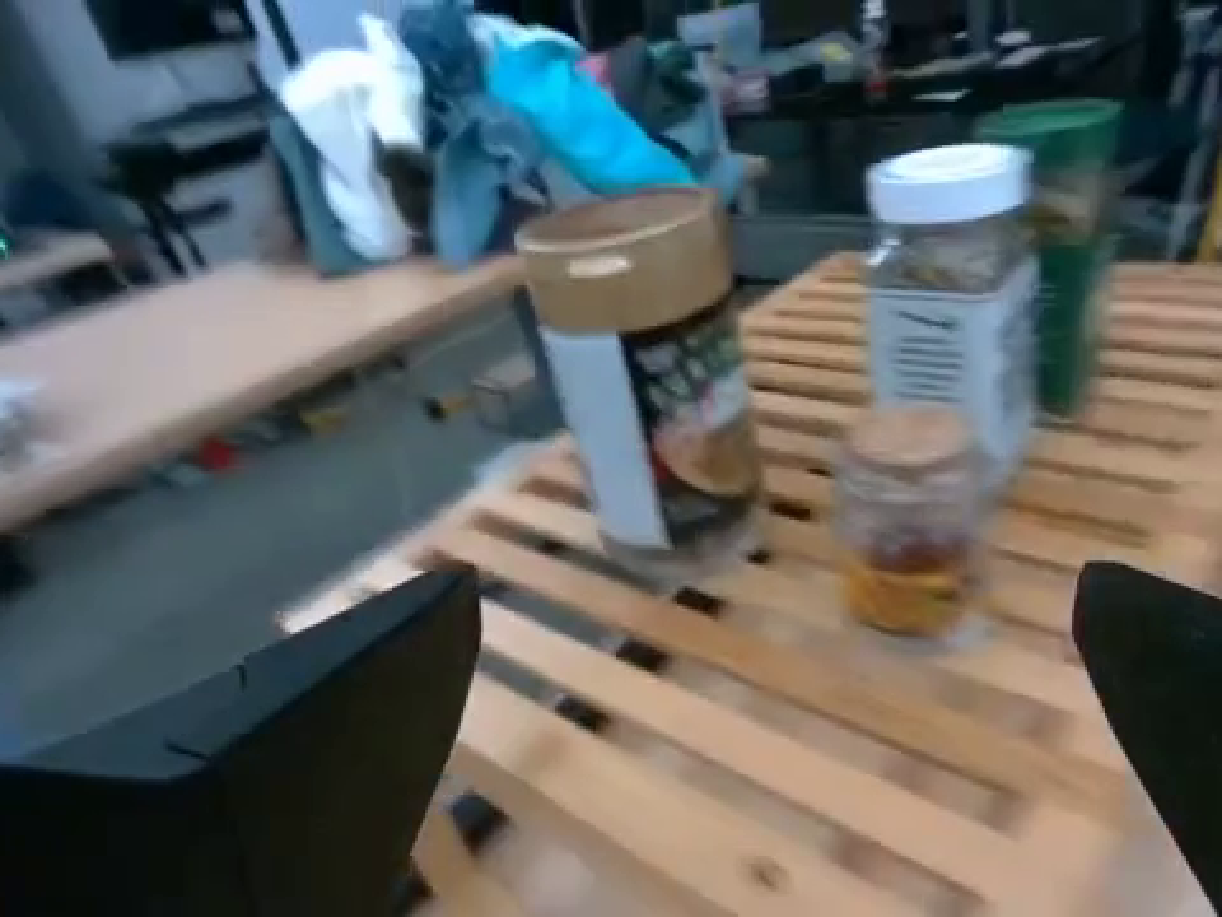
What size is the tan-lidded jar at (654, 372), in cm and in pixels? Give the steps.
True size ≈ 11.8 cm
Edge pixels: (611, 200), (705, 573)
Apparent size = √((705 − 611)² + (573 − 200)²) = 385 px
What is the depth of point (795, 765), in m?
0.199
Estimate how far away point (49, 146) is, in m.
3.169
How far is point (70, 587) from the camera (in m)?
2.198
